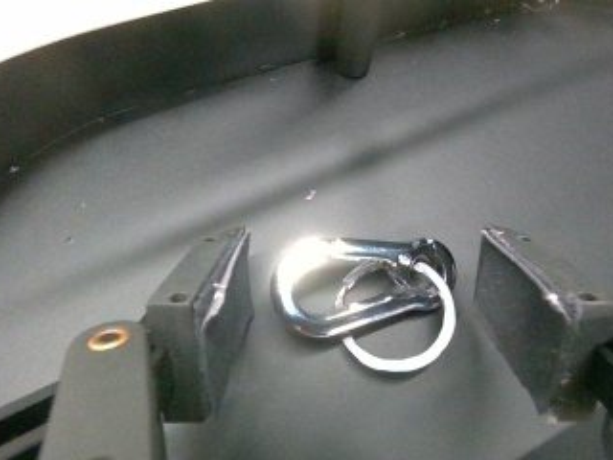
Query: the depth at the black oval tray located at (533, 125)?
[1] 0.625 metres
[2] 0.065 metres
[3] 0.295 metres
[4] 0.139 metres
Result: 4
Query: What is the direct line distance between the black oval tray located at (533, 125) and the spot at (483, 367)?
[1] 0.160 metres
[2] 0.085 metres
[3] 0.045 metres
[4] 0.303 metres
Result: 2
Query: What's farther from the viewpoint: the spot at (483, 367) or the spot at (550, 194)?
[1] the spot at (483, 367)
[2] the spot at (550, 194)
Result: 2
Query: Compute the norm of the vector from the spot at (242, 204) to the spot at (550, 194).
[1] 0.204 metres
[2] 0.096 metres
[3] 0.434 metres
Result: 2
Query: Where along the depth axis is the spot at (242, 204), counting from the camera?
[1] 0.120 metres
[2] 0.555 metres
[3] 0.258 metres
[4] 1.193 metres
Result: 1
Query: Need the farther of the spot at (240, 275) and the spot at (430, 255) from the camera.
[1] the spot at (430, 255)
[2] the spot at (240, 275)
Result: 1
